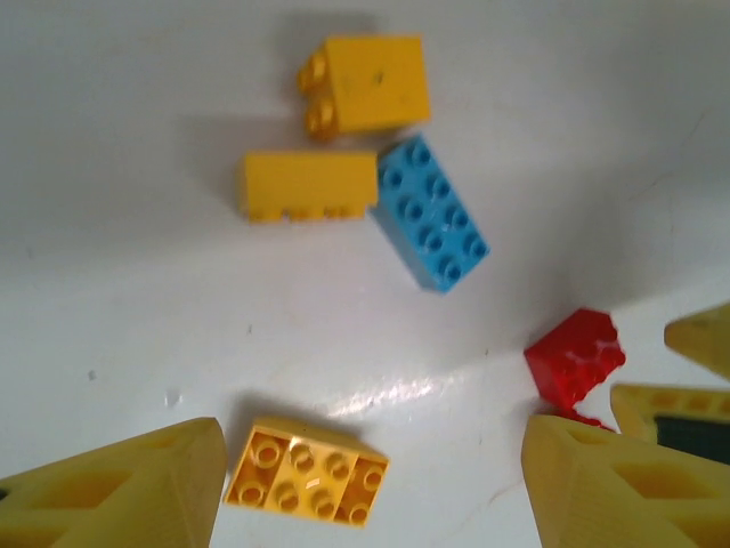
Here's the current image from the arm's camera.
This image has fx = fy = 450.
Where should a robot be, right or left of the red bricks, to push it away from the side edge of the picture it's nearest? right
After applying np.flipud to the image, which would appear higher, the yellow brick @ (306, 473) or the red bricks? the yellow brick
After rotating the image 360 degrees, is the red bricks on the right or left of the blue brick @ (432, 228)? right
If this picture were rotated 90 degrees counterclockwise, which of the red bricks or the blue brick @ (432, 228) would be further left? the blue brick
If this photo were rotated 90 degrees clockwise, would the blue brick @ (432, 228) end up above or below the yellow brick @ (306, 473)? below
Tearing strips off a print of this image starting at its bottom, which of the blue brick @ (432, 228) or the yellow brick @ (306, 473) is torn away first? the yellow brick
